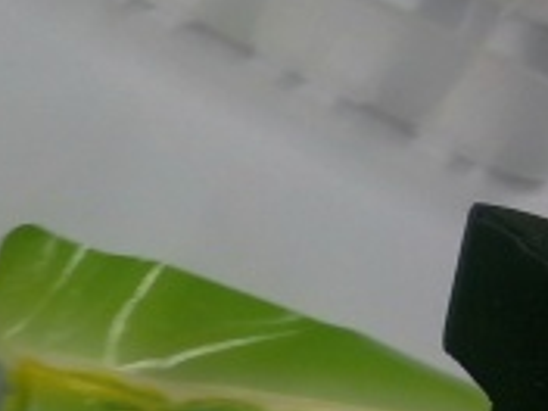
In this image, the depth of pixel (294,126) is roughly 27.9 cm.
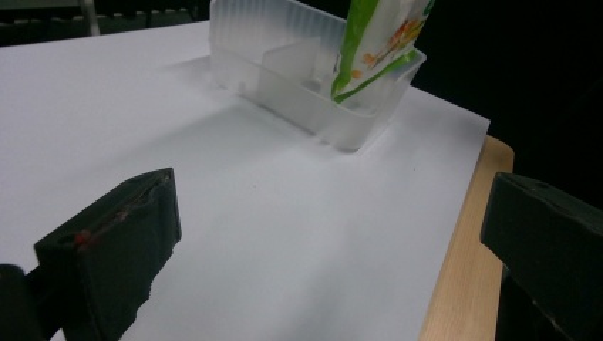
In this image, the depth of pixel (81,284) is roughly 5.6 cm.
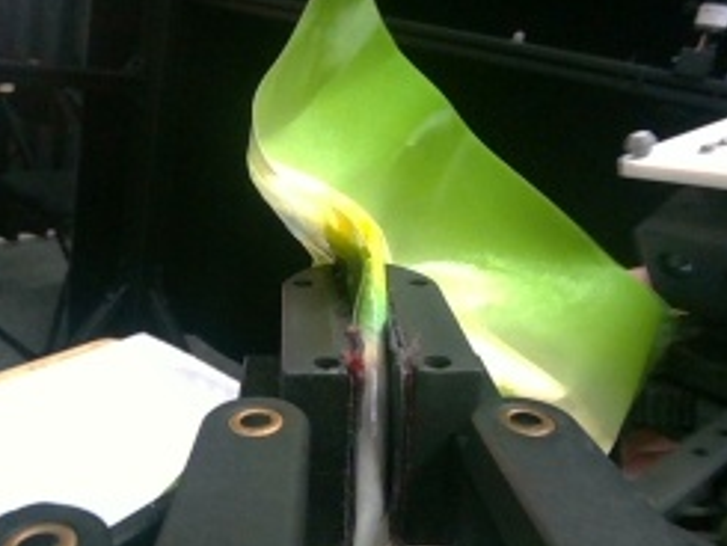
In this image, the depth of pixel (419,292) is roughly 10.2 cm.
